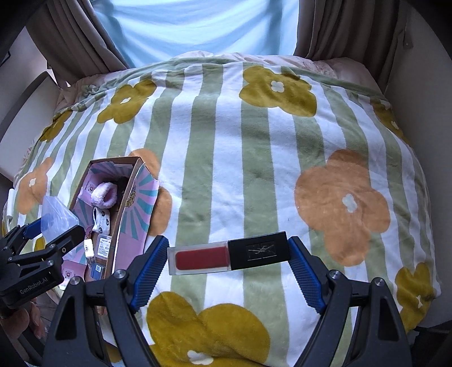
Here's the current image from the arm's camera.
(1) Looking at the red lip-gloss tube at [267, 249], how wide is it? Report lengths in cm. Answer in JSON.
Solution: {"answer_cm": 1.9}
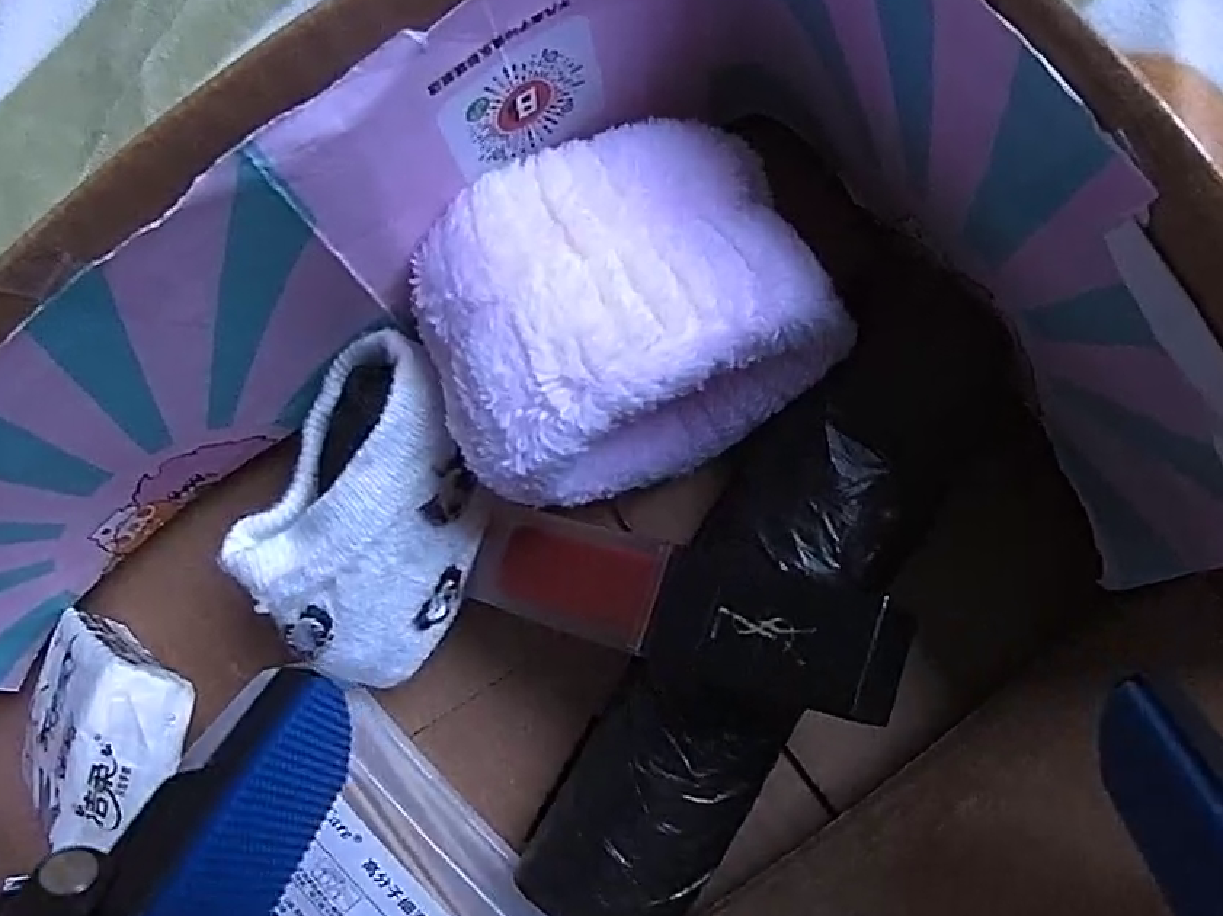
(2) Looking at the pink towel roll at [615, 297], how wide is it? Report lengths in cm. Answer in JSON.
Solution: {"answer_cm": 6.4}
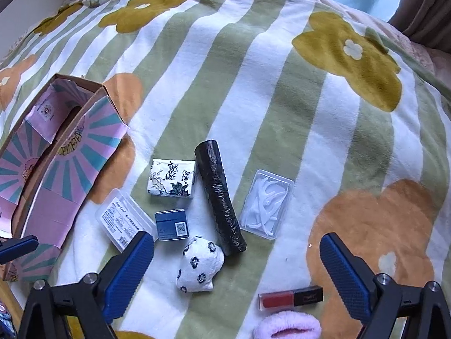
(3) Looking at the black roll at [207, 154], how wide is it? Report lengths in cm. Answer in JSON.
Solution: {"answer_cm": 2.6}
